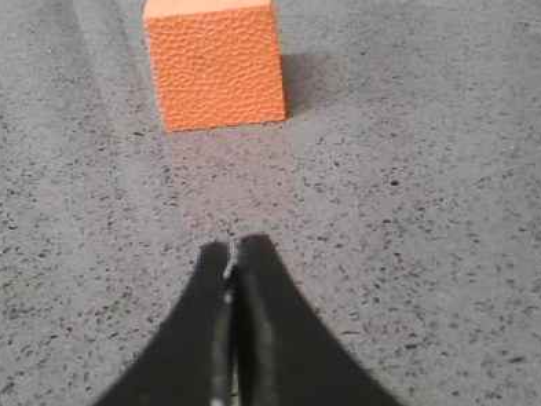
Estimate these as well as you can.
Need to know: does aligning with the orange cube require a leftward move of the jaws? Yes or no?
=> yes
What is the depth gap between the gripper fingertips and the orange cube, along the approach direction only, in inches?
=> 7.7 inches
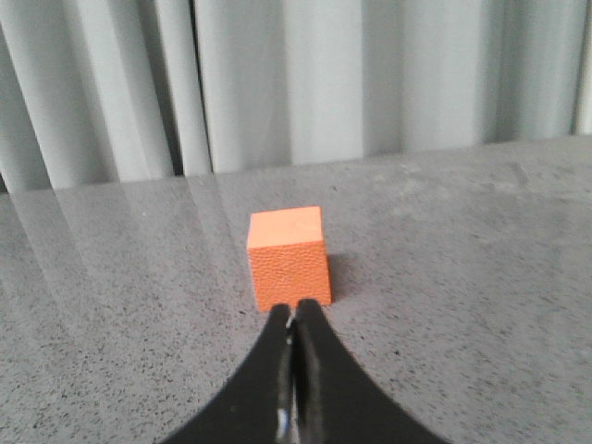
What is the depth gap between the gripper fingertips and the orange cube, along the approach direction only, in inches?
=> 8.3 inches
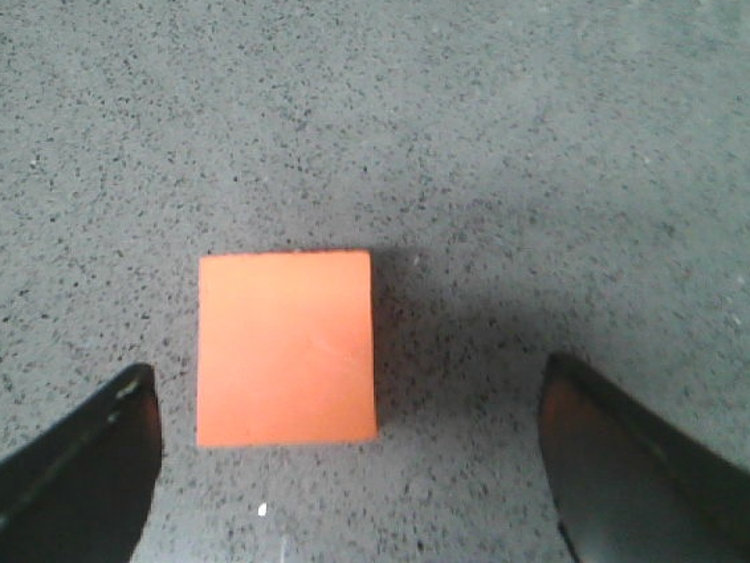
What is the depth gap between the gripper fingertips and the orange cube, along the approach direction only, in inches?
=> 3.9 inches
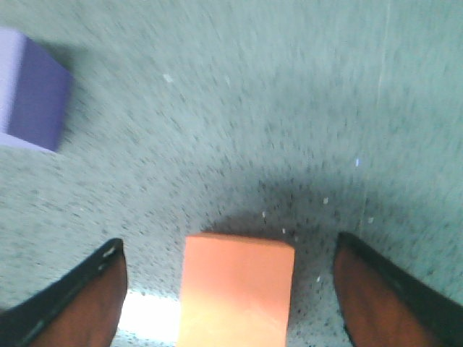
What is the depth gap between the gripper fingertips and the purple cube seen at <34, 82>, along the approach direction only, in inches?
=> 4.9 inches
